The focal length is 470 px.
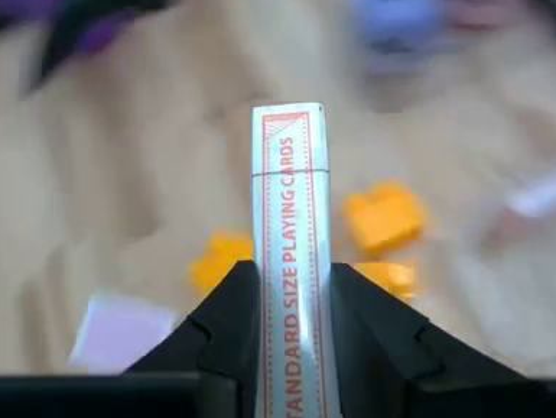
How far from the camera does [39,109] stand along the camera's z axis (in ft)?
1.924

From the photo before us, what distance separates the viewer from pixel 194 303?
0.464 metres

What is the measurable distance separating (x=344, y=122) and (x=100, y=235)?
0.296 meters

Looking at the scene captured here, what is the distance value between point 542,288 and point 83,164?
1.626 ft

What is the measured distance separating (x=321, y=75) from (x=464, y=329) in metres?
0.313

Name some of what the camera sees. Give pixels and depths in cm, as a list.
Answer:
- card box (289, 242): 10.7 cm

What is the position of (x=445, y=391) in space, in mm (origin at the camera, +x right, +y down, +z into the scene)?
(19, 21, 55)

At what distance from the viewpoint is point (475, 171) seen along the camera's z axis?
486mm

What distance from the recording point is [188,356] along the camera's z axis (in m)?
0.063

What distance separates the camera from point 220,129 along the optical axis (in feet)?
1.779

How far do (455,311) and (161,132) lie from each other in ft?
1.209

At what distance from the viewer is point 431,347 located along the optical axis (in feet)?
0.224

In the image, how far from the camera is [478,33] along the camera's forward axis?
21.74 inches

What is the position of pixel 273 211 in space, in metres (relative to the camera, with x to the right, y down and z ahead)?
(-0.001, 0.001, 0.111)

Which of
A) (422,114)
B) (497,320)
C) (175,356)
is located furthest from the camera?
(422,114)

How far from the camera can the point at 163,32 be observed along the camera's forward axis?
24.19 inches

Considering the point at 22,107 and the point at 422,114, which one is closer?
the point at 422,114

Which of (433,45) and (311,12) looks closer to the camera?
(433,45)
